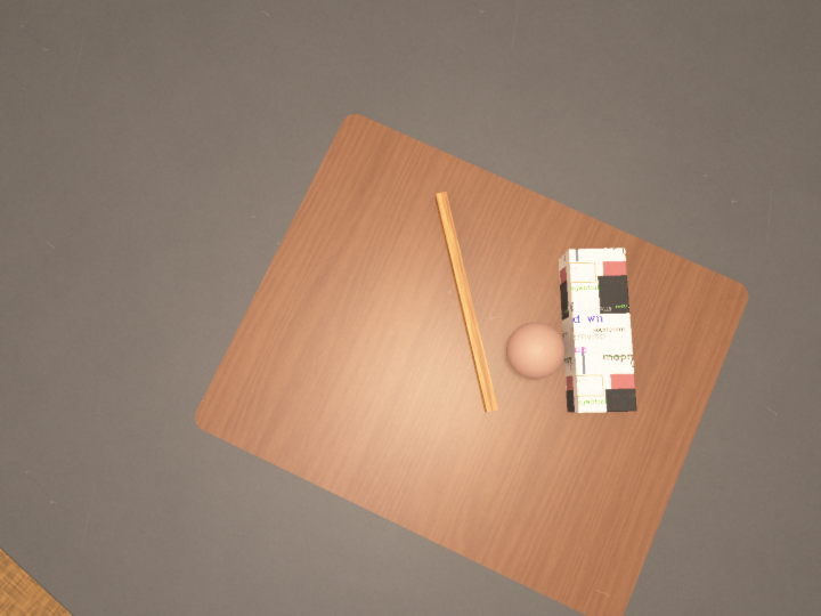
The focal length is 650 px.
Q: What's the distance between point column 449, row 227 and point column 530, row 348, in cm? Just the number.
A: 11.4
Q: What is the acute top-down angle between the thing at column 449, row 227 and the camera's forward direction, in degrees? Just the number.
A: 12
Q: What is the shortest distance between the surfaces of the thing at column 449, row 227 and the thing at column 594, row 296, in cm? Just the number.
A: 5.5
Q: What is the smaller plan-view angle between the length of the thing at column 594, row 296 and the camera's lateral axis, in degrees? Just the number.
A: 89
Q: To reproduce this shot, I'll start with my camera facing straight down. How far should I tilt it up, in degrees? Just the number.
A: 8
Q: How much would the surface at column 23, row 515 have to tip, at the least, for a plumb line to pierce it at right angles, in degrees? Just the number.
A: 0
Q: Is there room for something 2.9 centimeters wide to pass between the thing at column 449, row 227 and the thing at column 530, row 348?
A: no
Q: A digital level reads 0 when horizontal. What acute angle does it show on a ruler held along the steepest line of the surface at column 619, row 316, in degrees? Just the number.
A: 0
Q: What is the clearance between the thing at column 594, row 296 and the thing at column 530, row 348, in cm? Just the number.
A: 0.5
